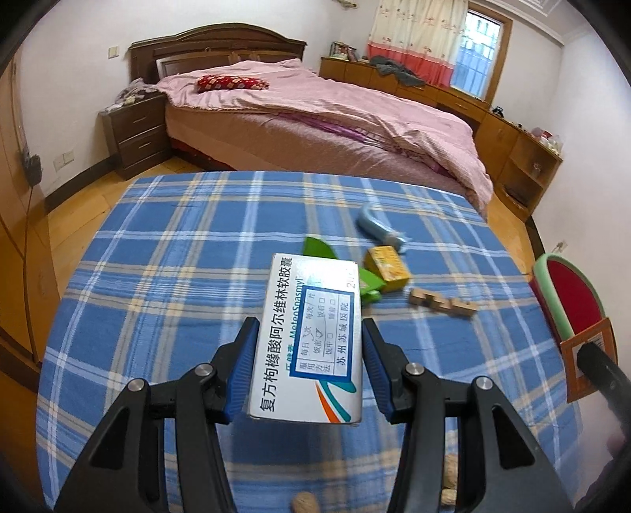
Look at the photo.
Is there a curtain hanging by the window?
Yes, there is.
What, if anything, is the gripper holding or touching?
It is holding a white box with Chinese writing on it.
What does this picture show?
A robot gripper holds a white medicine box over a table with a blue plaid cloth, in a bedroom with a pink-covered bed and wooden furniture.
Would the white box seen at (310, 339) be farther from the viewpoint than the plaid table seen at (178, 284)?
No
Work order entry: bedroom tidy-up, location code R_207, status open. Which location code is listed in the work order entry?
R_207
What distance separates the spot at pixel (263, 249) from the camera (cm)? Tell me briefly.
The spot at pixel (263, 249) is at a depth of 21.9 cm.
